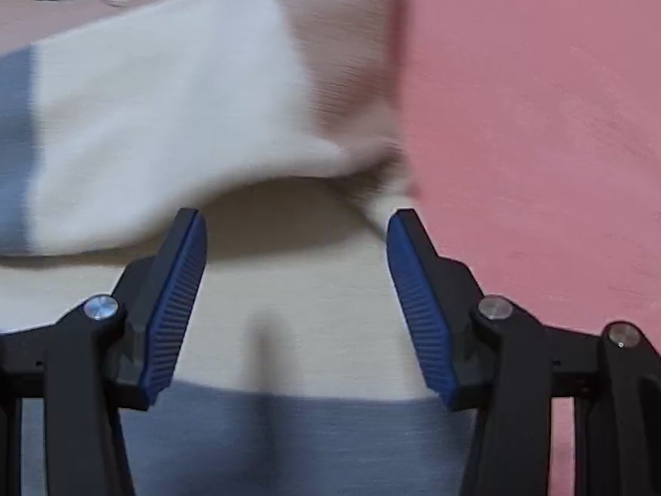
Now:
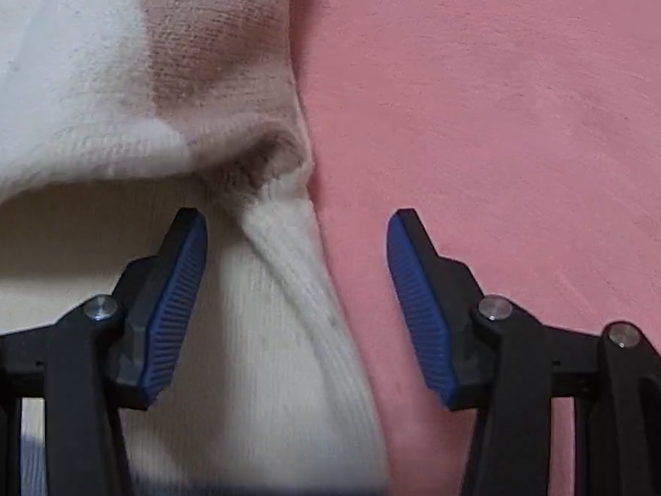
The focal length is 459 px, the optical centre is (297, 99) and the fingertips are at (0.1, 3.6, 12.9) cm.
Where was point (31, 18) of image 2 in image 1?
[190, 64]
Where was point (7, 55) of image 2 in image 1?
[171, 92]
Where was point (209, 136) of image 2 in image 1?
[357, 151]
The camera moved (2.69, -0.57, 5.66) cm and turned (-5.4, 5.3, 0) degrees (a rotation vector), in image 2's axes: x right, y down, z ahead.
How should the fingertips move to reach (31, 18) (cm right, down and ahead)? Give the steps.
Match in image 1: (190, 64)
Lens distortion: too large to triangulate
Estimated depth ≈ 14.5 cm
Right of the camera ≈ -9.7 cm
Down from the camera ≈ -3.0 cm
From the fingertips = (right, down, depth) - fingertips = (-9.7, -3.0, 14.5) - (0.1, 3.6, 12.9) = (-9.8, -6.6, 1.6) cm
Is that point where the fingertips would close? no
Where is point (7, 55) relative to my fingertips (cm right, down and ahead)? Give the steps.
Match in image 1: (171, 92)
Lens distortion: too large to triangulate
Estimated depth ≈ 13.9 cm
Right of the camera ≈ -10.3 cm
Down from the camera ≈ -1.6 cm
From the fingertips = (right, down, depth) - fingertips = (-10.3, -1.6, 13.9) - (0.1, 3.6, 12.9) = (-10.4, -5.2, 1.0) cm
Is that point where the fingertips would close? no
